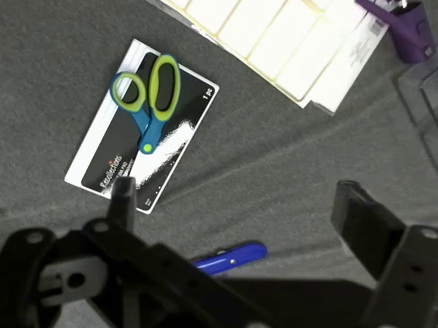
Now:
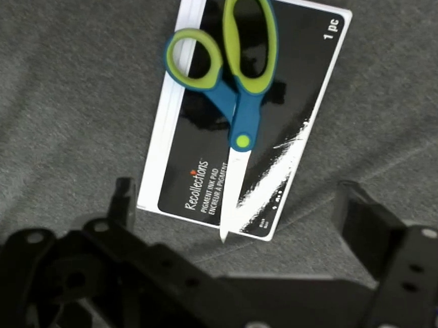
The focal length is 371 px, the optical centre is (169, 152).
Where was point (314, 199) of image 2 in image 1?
[179, 190]
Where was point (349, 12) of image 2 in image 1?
[218, 86]
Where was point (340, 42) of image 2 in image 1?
[210, 101]
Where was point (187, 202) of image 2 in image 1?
[102, 182]
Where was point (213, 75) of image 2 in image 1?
[139, 103]
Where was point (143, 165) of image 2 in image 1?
[75, 152]
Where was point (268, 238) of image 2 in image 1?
[148, 212]
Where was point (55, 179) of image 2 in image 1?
[2, 150]
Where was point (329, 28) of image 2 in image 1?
[206, 92]
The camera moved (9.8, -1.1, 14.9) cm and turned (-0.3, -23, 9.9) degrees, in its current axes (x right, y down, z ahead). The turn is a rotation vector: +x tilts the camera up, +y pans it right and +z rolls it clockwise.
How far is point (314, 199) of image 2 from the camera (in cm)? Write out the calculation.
Same point in image 1: (179, 190)
Lens distortion: small
Corrected for the turn = (179, 190) rotated by (0.3, 23, -9.9) degrees = (345, 175)
Parallax in x = 345 - 314 = 31 px
Pixels from centre = 345 - 169 = 176 px
Depth = (focal length * move right - pixels from centre * move ahead) / parallax = (371 * 9.8 - 176 * 14.9) / 31 = (3635.8 - 2622.4) / 31 = 1013.4 / 31 = 32.7 cm
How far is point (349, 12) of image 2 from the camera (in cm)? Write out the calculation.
Same point in image 1: (218, 86)
Lens distortion: small
Corrected for the turn = (218, 86) rotated by (0.3, 23, -9.9) degrees = (372, 52)
Parallax in y = 52 - 12 = 40 px
Pixels from centre = 52 - 152 = -100 px
Depth = (focal length * move down - pixels from centre * move ahead) / parallax = (371 * (-1.1) - (-100) * 14.9) / 40 = (-408.1 - (-1490)) / 40 = 1081.9 / 40 = 27.0 cm
